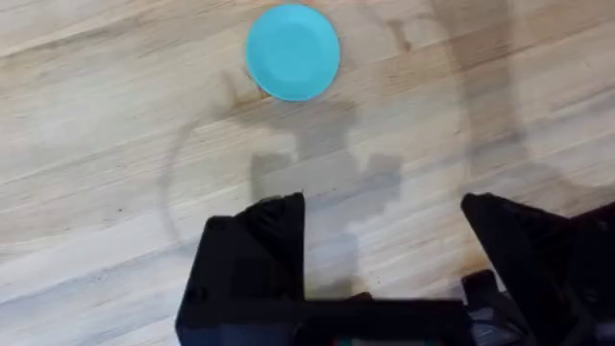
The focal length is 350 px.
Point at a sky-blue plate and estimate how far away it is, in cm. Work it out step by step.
Position in the image: (293, 42)
Edges: (246, 52), (339, 52)
Size in the image = 339 - 246 = 93 px
Actual size: about 11.5 cm
Distance = focal length * actual size / size in the image = 350 * 11.5 / 93 = 43.3 cm
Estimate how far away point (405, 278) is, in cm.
48.5
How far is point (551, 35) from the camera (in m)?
0.465
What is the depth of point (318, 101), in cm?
44.7
